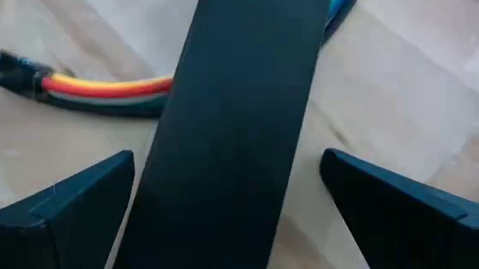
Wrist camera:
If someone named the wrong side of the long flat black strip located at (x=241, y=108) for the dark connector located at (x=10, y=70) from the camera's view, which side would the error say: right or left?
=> Right.
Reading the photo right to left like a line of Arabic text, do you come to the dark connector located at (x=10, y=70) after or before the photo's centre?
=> After.
